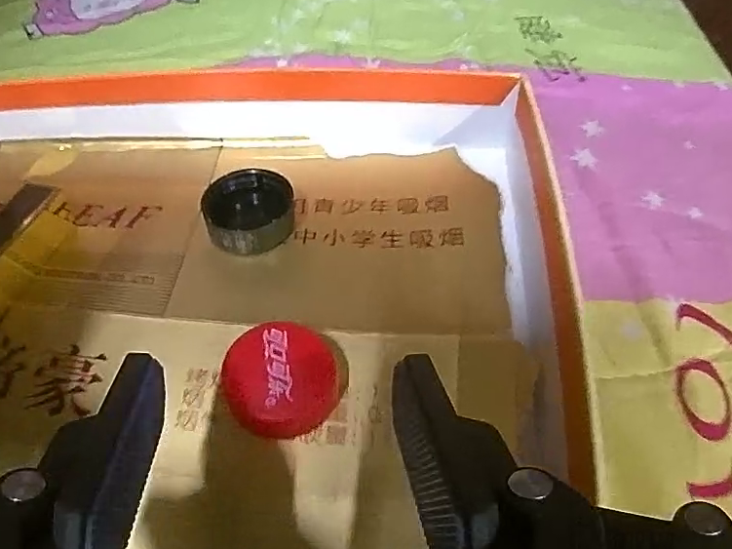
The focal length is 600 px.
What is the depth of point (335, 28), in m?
0.292
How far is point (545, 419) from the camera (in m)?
0.138
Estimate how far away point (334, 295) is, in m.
0.178
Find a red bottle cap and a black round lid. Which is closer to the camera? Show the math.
Red bottle cap: at (282, 379), depth ≈ 14.5 cm
Black round lid: at (248, 213), depth ≈ 19.2 cm
Comparison: 14.5 < 19.2
Answer: red bottle cap
